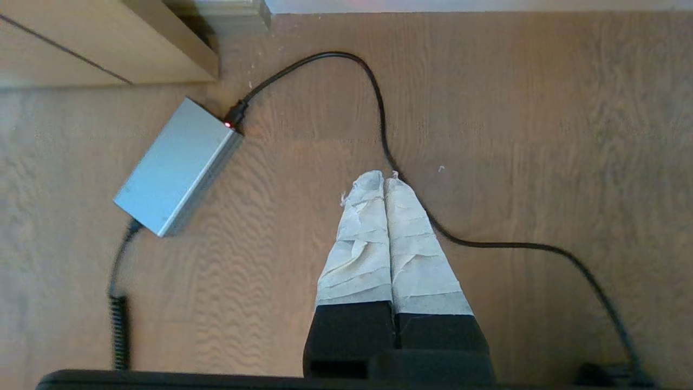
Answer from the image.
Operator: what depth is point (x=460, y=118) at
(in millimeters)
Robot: About 606 millimeters.
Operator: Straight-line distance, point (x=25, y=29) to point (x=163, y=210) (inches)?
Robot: About 11.2 inches.
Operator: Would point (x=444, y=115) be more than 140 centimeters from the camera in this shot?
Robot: No.
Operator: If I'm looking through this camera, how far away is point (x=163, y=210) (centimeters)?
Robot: About 57.4 centimeters.
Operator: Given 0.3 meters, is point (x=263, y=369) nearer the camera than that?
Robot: No.
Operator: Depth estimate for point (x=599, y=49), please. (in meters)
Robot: About 0.590 meters.
